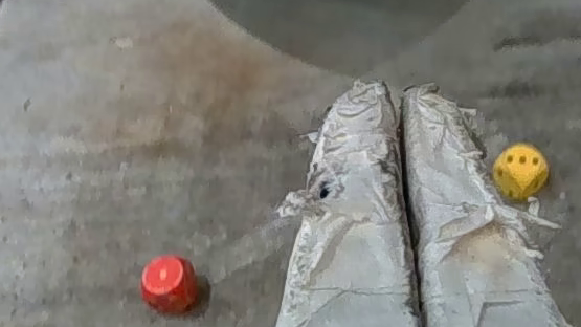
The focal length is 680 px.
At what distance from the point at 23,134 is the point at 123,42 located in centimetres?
21.2

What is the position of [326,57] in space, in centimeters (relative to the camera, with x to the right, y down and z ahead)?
(5.4, -15.9, 101.7)

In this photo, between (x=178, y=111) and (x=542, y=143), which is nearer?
(x=542, y=143)

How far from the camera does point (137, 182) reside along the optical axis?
92.3 cm

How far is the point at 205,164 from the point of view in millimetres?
928

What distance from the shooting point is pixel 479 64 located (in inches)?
38.31

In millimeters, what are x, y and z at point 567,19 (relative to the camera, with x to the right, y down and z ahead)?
(424, -219, 1004)

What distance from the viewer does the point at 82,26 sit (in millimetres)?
1129

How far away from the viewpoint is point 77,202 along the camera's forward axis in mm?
917

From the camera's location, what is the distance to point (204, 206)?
0.89 m

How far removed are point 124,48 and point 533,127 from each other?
0.63 m

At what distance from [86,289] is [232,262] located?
17.9cm

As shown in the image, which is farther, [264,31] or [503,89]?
[264,31]

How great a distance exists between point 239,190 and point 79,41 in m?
0.41

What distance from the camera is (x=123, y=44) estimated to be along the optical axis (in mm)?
1092

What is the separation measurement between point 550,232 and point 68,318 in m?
0.58

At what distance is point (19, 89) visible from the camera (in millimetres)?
1058

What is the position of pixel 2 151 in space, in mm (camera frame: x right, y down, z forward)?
(-405, -17, 988)

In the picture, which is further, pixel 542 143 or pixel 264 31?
pixel 264 31

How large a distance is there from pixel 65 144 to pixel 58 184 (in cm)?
7.1

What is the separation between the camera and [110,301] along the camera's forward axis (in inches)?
32.49
